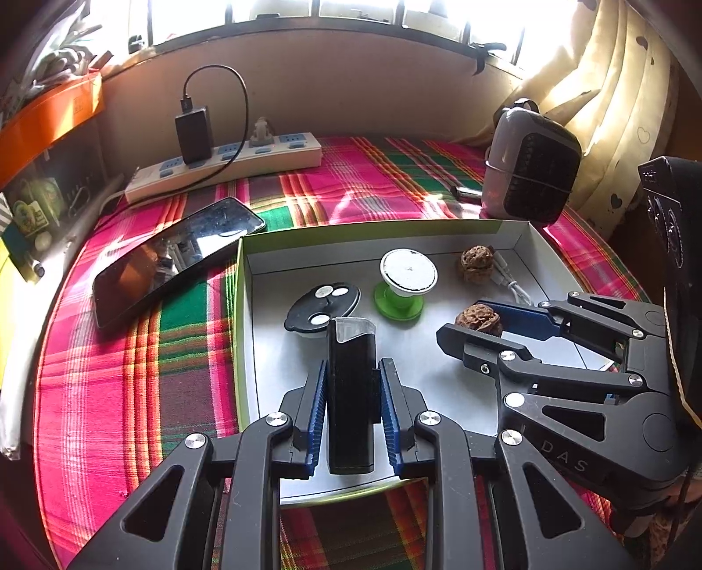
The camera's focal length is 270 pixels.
**Compute the depth of the spot at (504, 441) in camera coordinates.**
Roughly 0.063 m.

**which of the spot at (567, 210) and the spot at (402, 200) does the camera see from farther away**
The more distant is the spot at (567, 210).

**how far away is the spot at (428, 436) from the camera in this shot**
I'd say 0.073 m.

**what is distance of the spot at (272, 142) to the camera**
Around 0.297 m.

**i need the depth for the spot at (338, 311)**
That's 0.141 m.

**In this picture, how far from the camera is the spot at (451, 210)?**
That's 0.263 m.

**Based on this photo, what's the distance between the spot at (272, 142) and the spot at (402, 200)?**
About 0.186 m, straight-line.

